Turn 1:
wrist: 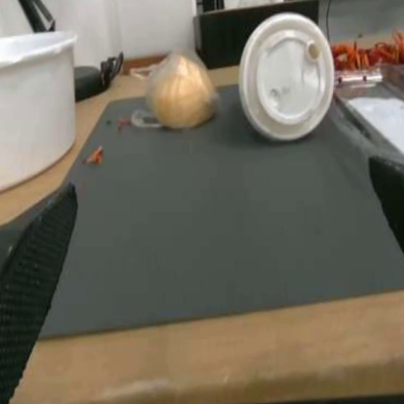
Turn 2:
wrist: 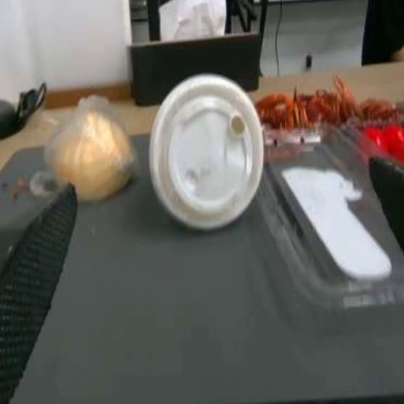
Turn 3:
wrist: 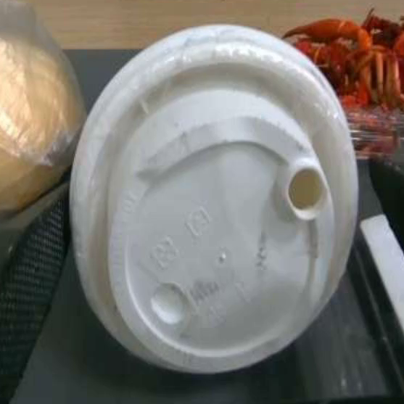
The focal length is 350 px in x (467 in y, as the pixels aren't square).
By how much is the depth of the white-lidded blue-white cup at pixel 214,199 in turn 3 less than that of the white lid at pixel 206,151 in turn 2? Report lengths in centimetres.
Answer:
16.8 cm
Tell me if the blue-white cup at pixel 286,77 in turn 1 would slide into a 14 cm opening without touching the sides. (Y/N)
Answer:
Y
